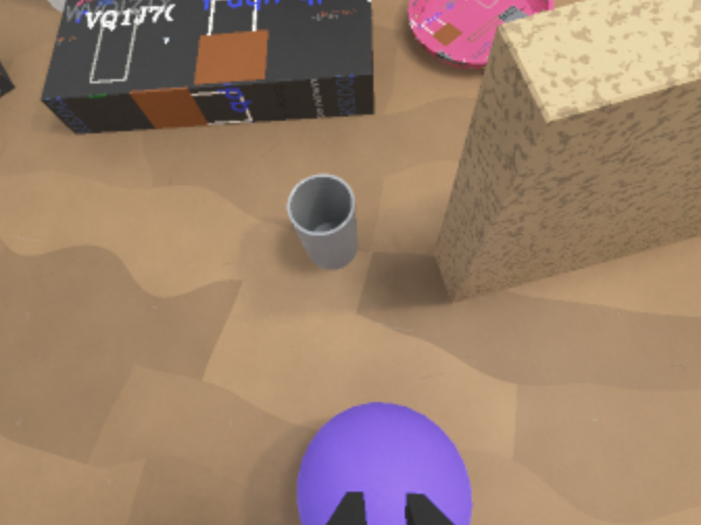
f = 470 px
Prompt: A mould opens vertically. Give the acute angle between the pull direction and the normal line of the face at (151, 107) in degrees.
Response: 90

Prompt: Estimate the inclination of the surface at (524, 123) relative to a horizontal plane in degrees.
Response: 90

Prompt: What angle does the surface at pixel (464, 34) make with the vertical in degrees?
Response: 90

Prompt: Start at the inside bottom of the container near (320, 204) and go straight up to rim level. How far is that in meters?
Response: 0.05

